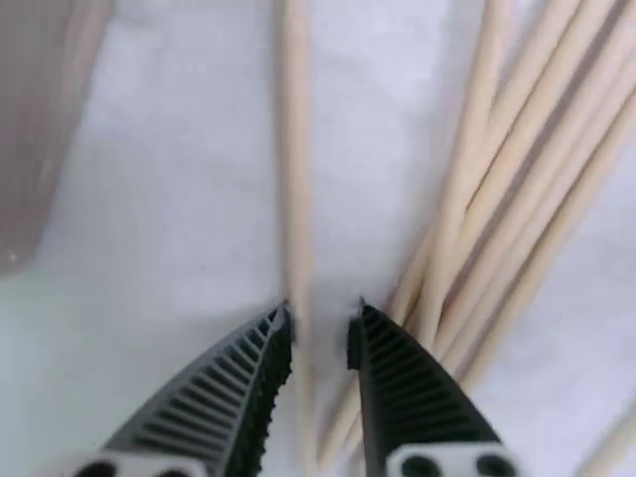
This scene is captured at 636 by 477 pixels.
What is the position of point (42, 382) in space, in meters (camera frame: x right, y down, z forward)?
(-0.080, 0.045, 0.137)

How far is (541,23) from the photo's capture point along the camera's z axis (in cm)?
9.7

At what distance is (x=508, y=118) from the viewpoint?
0.342 feet

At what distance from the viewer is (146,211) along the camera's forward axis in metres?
0.112

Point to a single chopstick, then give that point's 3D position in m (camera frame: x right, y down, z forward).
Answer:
(292, 148), at (-0.004, -0.020, 0.106)

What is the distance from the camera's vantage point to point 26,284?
120 mm

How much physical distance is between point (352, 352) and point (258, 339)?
2.8cm

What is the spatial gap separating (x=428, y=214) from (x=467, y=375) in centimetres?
5.5

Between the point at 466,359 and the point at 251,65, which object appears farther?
the point at 466,359

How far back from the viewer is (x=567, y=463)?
0.162 m

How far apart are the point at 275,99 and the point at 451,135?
42 millimetres

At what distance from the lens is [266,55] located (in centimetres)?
9.7

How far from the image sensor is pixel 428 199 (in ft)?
0.377

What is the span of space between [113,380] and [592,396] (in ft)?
0.495

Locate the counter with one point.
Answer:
[180, 247]

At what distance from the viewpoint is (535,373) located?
140 mm

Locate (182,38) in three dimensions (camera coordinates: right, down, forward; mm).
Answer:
(-26, -41, 95)
